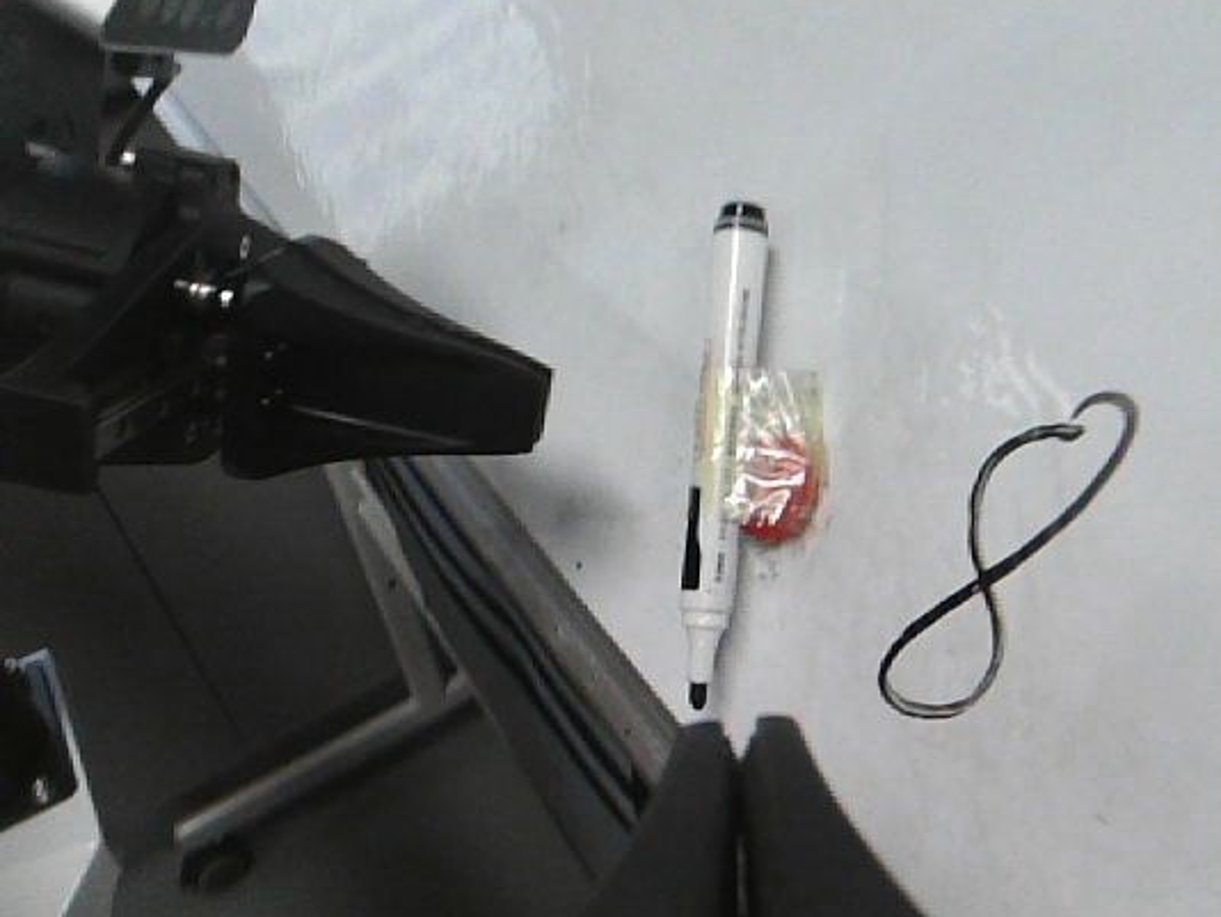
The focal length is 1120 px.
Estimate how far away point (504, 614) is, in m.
0.398
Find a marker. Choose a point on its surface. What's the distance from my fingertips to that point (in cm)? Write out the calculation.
Where the fingertips would meet: pixel (747, 801), depth ≈ 11.7 cm
Marker: pixel (739, 236), depth ≈ 32.1 cm
Forward = object depth - fingertip depth = 32.1 - 11.7 = 20.4 cm
Right of the fingertips ≈ -0.1 cm
Down from the fingertips ≈ -10.7 cm
Straight-line distance = sqrt(forward^2 + right^2 + down^2) = sqrt(20.4^2 + (-0.1)^2 + (-10.7)^2) = 23.0 cm
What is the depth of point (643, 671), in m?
0.352
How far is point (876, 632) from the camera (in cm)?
29.3
